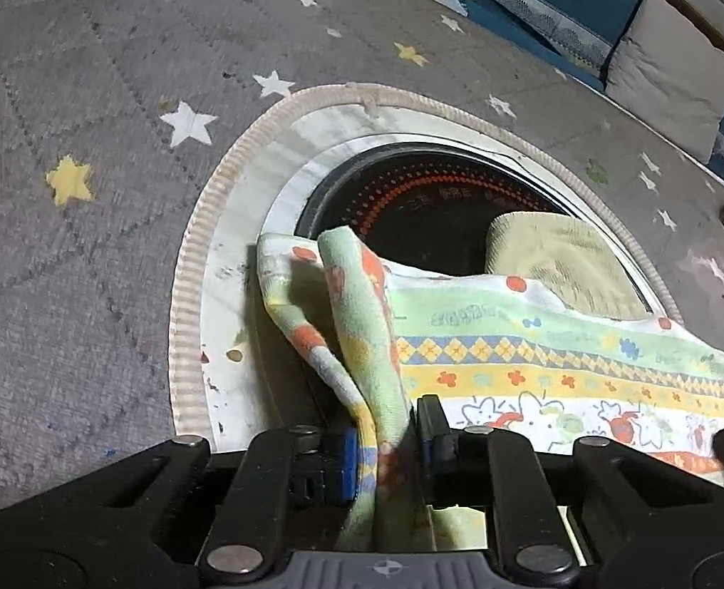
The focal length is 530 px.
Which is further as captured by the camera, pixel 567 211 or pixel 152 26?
pixel 567 211

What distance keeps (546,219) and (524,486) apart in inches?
8.30

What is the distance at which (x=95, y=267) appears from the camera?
0.514ft

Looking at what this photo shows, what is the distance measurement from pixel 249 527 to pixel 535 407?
0.482ft

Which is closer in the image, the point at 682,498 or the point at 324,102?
the point at 682,498

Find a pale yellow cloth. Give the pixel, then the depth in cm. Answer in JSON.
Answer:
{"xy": [558, 256], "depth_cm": 25.6}

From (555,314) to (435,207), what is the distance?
8.0 centimetres

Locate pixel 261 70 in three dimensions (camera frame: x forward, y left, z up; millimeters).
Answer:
(252, 53, 114)

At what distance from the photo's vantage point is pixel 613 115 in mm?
476

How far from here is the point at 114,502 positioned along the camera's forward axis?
72 mm

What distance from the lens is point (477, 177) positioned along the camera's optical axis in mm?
289

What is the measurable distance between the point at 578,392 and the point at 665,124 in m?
1.902

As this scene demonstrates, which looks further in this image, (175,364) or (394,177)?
(394,177)

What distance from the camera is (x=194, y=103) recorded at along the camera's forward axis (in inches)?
8.55

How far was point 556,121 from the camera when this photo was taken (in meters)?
0.386

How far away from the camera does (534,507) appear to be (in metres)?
0.074

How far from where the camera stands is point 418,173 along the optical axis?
266mm

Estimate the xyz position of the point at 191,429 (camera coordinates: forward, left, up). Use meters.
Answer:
(0.144, 0.049, -0.039)

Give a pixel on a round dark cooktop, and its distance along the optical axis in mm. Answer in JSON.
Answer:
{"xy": [430, 199], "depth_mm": 258}
